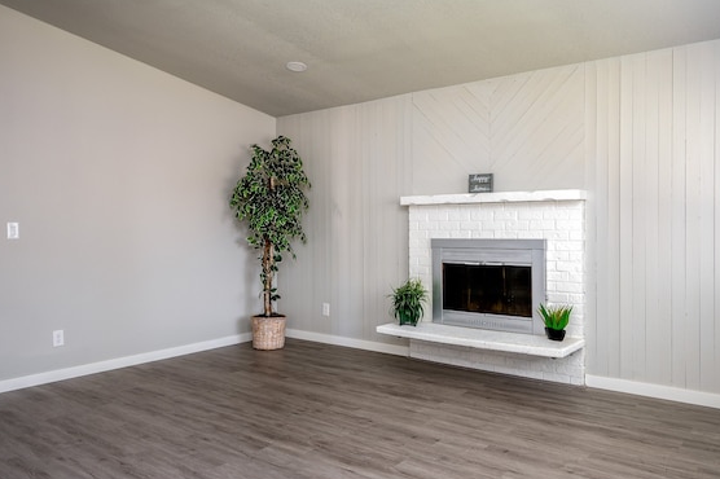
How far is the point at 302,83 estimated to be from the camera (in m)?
4.71

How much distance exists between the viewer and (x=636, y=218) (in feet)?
11.7

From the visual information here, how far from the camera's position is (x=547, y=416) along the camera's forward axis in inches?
124

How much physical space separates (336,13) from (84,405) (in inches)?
119

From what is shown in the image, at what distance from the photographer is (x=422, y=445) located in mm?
2720

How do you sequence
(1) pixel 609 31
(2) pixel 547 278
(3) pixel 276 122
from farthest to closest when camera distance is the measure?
(3) pixel 276 122 → (2) pixel 547 278 → (1) pixel 609 31

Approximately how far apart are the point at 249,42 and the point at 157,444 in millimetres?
2844

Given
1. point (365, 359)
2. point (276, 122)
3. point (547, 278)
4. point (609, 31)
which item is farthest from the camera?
point (276, 122)

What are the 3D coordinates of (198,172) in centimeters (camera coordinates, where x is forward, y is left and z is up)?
(504, 155, 64)

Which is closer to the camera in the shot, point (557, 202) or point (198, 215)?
point (557, 202)

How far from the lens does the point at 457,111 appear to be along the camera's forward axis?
173 inches

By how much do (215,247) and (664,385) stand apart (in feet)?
13.0

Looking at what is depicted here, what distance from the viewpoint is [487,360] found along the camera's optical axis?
166 inches

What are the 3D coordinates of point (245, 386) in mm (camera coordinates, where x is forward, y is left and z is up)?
(3811, 829, -1063)

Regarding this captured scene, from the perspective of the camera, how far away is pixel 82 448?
270cm

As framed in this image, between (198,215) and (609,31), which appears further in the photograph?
(198,215)

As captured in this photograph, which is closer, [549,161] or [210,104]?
[549,161]

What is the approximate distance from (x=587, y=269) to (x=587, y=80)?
1.35m

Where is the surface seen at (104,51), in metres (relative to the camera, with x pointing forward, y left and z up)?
(4.29, 2.10, 1.55)

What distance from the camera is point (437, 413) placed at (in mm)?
3219

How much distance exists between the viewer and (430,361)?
451 cm

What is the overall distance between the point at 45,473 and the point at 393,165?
346 centimetres

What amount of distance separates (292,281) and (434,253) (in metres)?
1.81
